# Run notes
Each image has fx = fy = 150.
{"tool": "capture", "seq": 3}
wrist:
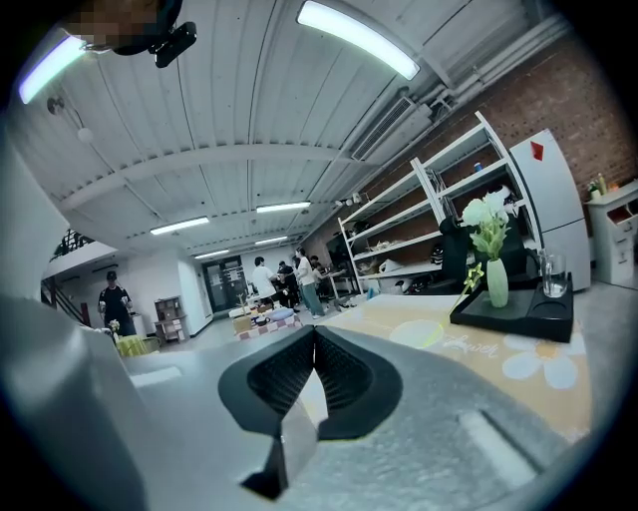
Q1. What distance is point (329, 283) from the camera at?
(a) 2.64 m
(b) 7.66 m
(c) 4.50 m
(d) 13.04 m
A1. (c)

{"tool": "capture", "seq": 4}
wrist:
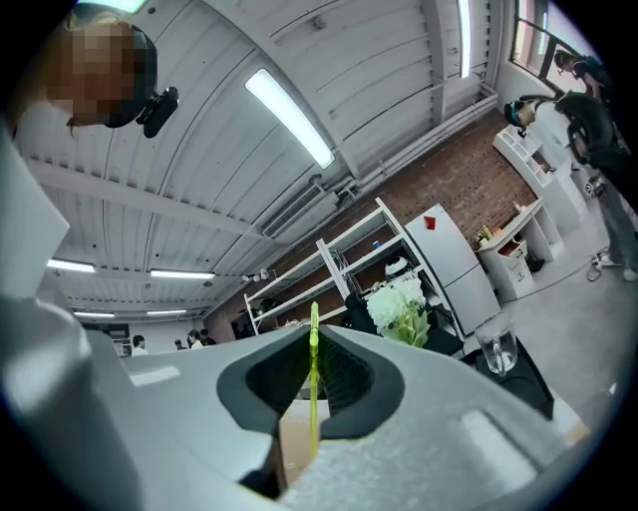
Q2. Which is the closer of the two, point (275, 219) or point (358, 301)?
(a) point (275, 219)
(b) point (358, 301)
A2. (b)

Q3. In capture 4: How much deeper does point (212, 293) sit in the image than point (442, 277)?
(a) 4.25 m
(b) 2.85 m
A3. (b)

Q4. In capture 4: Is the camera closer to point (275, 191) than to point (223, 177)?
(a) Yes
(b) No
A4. (b)

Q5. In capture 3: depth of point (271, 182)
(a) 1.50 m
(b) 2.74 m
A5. (b)

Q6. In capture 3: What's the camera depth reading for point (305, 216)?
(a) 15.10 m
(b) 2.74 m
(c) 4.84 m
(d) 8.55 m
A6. (c)

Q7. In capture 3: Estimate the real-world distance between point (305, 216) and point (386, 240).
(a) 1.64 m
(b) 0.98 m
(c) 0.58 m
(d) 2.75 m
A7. (d)

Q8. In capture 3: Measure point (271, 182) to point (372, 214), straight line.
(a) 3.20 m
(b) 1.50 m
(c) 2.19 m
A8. (c)

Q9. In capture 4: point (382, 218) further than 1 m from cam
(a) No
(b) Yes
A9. (b)

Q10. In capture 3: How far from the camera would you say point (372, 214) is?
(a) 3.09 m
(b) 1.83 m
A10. (a)

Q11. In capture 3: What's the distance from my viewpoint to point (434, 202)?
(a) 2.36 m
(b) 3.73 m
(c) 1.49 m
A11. (c)

